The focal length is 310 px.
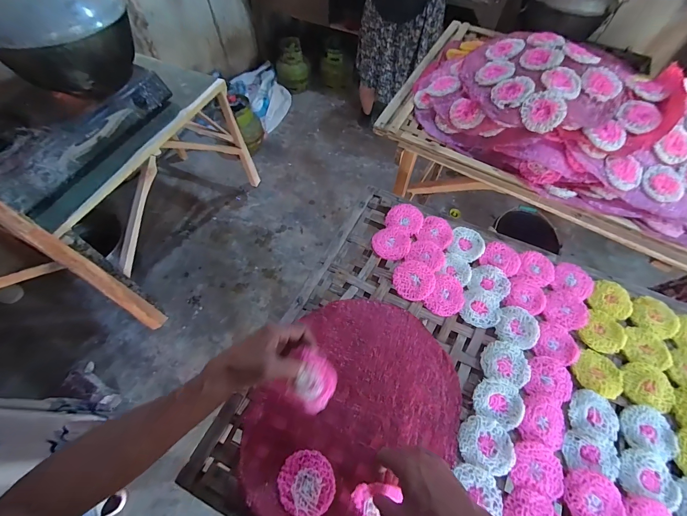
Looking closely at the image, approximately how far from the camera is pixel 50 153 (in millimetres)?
1013

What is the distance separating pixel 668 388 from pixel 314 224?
148.1 centimetres

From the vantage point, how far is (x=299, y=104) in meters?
2.188

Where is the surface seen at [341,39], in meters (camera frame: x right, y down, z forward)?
(-0.016, -1.458, 2.095)

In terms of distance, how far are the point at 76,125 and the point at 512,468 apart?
58.39 inches

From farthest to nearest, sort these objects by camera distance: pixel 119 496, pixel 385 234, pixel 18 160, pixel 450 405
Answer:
pixel 119 496 > pixel 18 160 > pixel 385 234 > pixel 450 405

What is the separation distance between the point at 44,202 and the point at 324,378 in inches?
46.22

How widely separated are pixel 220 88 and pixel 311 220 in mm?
747

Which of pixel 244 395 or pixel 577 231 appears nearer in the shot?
pixel 244 395

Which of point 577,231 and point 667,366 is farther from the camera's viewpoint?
point 577,231

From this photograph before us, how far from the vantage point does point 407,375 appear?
51.9 cm

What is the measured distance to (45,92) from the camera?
1119mm

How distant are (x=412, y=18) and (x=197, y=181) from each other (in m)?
1.392

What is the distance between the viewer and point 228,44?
6.724 ft

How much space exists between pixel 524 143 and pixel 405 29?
1.254m

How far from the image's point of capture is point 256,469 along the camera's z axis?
1.474ft

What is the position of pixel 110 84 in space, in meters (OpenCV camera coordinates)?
(-0.837, -0.621, 1.125)

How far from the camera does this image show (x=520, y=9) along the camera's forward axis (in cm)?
163.0

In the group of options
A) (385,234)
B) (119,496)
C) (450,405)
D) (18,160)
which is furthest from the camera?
(119,496)

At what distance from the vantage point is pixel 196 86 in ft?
4.643

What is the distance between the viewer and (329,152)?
199.2 cm

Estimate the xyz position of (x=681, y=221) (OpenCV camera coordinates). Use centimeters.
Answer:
(65.9, -7.2, 61.1)

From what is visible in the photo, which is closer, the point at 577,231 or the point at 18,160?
the point at 18,160
